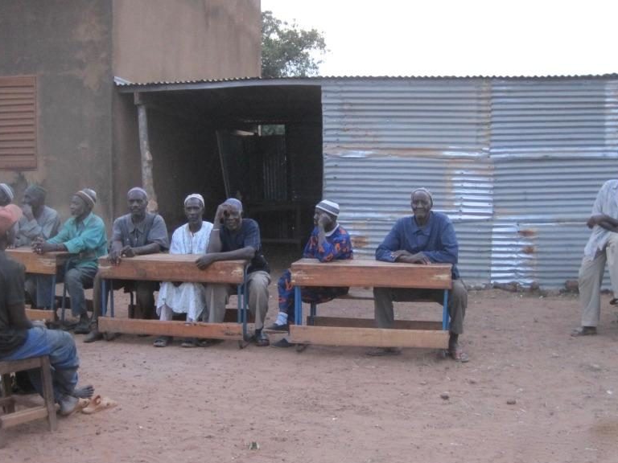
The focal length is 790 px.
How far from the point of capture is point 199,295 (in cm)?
706

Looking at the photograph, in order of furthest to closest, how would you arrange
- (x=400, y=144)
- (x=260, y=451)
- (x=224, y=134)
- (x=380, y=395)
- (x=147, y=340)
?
1. (x=224, y=134)
2. (x=400, y=144)
3. (x=147, y=340)
4. (x=380, y=395)
5. (x=260, y=451)

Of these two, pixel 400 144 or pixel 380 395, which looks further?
pixel 400 144

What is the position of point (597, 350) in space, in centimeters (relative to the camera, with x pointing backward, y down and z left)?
(-675, 103, -248)

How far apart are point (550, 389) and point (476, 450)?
56.9 inches

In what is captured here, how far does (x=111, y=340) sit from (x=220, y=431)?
2887mm

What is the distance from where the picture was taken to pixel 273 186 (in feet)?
53.3

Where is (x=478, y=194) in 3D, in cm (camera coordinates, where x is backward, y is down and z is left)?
(-984, -47, -212)

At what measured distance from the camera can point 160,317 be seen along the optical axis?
23.7ft

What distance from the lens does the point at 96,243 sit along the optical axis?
7.59m

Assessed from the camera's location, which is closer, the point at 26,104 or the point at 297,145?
the point at 26,104

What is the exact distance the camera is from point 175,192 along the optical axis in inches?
507

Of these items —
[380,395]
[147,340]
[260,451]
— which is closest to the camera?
[260,451]

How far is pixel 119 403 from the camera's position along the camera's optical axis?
529 centimetres

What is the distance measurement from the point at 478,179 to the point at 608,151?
160 cm

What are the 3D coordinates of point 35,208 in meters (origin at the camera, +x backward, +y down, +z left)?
(-8.00, -0.23, 2.74)

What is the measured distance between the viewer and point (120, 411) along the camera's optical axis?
5.13 m

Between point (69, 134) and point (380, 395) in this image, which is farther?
point (69, 134)

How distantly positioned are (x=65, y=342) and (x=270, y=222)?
1143 cm

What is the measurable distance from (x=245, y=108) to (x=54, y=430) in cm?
967

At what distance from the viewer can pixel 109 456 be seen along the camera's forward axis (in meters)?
4.35

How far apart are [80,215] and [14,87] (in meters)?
4.71

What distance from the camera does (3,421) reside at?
4512mm
